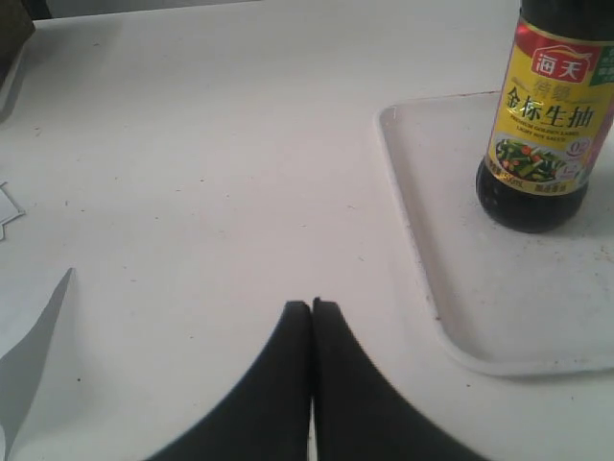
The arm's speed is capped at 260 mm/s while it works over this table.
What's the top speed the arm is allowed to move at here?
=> The arm may move at up to 260 mm/s.
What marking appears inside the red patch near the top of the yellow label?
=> White Chinese characters, 海天
camera-to-tray at pixel x=412, y=251 minus camera-to-bottle at pixel x=548, y=145, in m?
=> 0.04
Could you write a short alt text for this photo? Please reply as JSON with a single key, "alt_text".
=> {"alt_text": "A dark bottle with a yellow and red label stands in a shallow pale tray on a white surface, with black gripper fingers at the bottom edge."}
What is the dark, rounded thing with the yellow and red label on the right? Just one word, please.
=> Bottle
